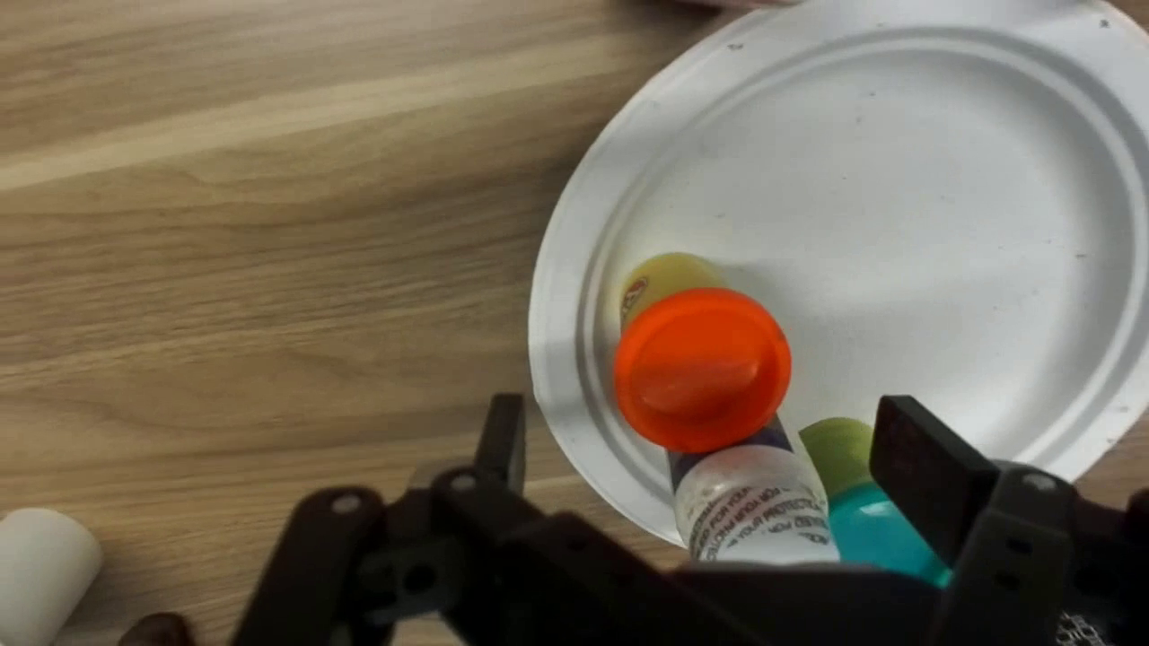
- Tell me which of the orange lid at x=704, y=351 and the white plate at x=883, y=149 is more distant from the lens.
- The white plate
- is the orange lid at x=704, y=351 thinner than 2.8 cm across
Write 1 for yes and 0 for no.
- 0
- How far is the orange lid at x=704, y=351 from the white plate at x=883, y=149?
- Roughly 0.093 m
